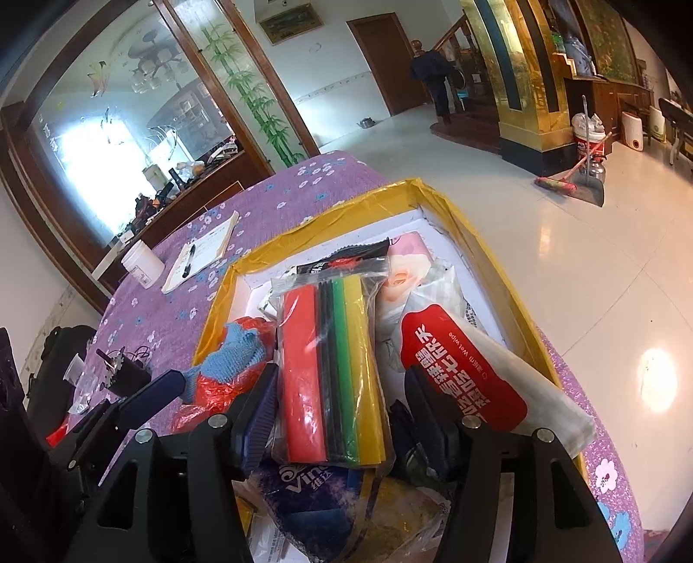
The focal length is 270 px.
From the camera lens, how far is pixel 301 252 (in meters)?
0.273

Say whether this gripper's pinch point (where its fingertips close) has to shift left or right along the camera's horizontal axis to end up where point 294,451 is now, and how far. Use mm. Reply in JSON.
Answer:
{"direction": "left", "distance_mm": 20}

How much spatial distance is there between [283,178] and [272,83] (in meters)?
0.820

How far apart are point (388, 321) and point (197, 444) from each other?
101mm

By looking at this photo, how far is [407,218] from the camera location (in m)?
0.246

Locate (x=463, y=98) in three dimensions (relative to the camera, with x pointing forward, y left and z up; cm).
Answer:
(215.4, -139.1, 230.0)

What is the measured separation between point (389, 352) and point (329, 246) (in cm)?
16.9

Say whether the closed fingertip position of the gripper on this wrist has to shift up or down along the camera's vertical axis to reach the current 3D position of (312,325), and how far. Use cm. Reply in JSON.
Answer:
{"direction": "up", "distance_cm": 2.5}

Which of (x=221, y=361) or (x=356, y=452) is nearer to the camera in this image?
(x=356, y=452)

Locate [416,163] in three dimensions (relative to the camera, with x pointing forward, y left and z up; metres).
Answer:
(2.140, -0.680, 1.244)

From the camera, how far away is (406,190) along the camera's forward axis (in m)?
0.230

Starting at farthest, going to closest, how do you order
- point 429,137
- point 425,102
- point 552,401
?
point 425,102, point 429,137, point 552,401

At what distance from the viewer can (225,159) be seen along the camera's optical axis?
1.042 m

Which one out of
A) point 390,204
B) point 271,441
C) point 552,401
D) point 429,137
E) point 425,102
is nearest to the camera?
point 552,401

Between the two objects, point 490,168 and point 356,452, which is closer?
point 356,452

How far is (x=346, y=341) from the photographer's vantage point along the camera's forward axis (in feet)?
0.342

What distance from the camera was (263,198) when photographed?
1.863 ft

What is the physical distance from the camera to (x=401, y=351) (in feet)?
0.389

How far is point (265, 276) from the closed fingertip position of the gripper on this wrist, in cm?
19.4

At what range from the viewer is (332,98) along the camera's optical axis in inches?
137.40

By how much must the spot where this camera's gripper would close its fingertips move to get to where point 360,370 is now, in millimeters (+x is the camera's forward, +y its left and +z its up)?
(-33, -6, 10)

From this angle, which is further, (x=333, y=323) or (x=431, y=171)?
(x=431, y=171)

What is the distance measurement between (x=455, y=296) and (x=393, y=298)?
38 millimetres

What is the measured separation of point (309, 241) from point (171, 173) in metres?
1.301

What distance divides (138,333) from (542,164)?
219.8 centimetres

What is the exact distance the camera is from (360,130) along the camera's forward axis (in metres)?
3.787

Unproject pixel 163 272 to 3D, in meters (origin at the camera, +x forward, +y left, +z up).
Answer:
(0.568, 0.455, 0.068)
